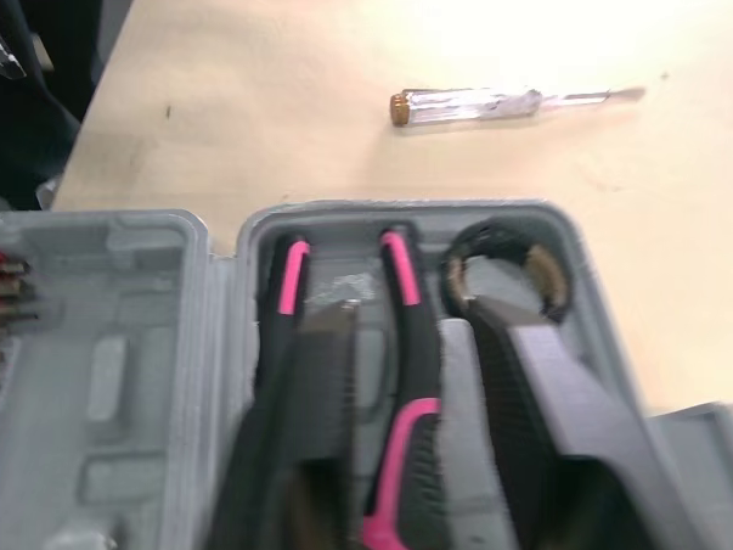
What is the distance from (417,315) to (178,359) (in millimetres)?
70

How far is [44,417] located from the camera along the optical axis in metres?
0.135

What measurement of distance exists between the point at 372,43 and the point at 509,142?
87 mm

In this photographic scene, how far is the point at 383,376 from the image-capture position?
0.490 feet

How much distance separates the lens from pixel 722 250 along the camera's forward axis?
18.7cm

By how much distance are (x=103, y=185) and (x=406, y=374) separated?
0.456ft

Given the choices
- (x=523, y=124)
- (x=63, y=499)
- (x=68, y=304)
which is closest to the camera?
(x=63, y=499)

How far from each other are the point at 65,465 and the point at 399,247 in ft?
0.378

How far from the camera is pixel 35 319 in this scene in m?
0.149

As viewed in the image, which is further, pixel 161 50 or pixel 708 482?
pixel 161 50

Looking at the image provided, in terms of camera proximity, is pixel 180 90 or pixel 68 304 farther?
pixel 180 90

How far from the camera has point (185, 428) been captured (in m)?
0.128

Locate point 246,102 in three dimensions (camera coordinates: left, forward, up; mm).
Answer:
(53, 210, 76)

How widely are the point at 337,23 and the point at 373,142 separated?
0.082m

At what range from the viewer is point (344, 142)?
0.665ft

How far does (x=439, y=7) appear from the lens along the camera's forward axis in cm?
25.1

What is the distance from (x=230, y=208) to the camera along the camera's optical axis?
7.18 inches

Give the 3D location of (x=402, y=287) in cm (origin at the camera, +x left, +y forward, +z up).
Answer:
(-1.1, 14.9, -0.4)

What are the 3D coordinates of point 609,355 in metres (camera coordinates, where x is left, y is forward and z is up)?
(-0.076, 0.149, -0.025)

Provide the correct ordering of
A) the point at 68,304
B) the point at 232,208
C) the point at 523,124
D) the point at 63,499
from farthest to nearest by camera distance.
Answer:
1. the point at 523,124
2. the point at 232,208
3. the point at 68,304
4. the point at 63,499

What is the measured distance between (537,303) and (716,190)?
10.9 centimetres

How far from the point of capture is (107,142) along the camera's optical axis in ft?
0.640

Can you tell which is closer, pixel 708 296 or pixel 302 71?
pixel 708 296
